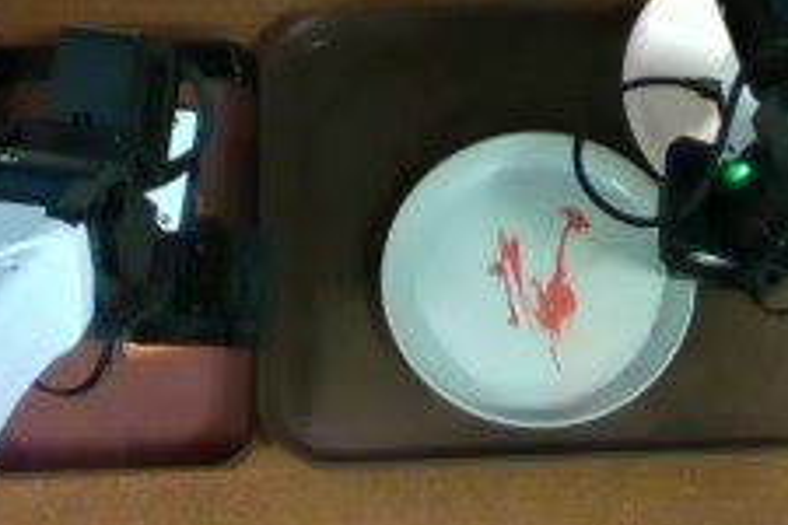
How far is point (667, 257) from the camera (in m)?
0.85
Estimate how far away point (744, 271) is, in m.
0.85
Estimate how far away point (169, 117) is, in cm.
74.2
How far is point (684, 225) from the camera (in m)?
0.84
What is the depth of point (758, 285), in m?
0.87
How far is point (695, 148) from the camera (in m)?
0.86
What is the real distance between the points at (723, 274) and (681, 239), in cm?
3.9
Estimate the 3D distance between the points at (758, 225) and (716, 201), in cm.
3.3
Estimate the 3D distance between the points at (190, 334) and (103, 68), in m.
0.16
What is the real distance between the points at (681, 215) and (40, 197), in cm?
35.6
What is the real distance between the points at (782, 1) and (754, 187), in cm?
9.9
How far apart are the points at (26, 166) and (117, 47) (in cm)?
9.0
